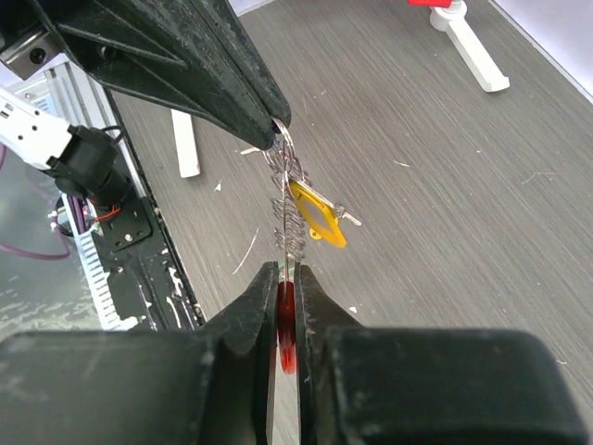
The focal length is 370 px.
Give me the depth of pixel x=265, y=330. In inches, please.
3.3 in

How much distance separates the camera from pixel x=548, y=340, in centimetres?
47.5 cm

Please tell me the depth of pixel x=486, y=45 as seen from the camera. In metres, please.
0.640 m

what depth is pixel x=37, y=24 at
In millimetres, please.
129 mm

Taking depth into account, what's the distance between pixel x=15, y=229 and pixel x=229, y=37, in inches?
25.0 in

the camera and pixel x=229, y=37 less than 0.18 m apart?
yes

